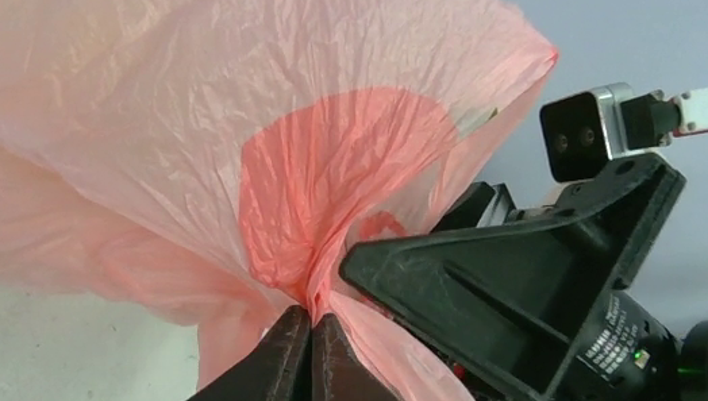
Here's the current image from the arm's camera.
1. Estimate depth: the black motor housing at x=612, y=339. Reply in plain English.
24.3 cm, roughly.
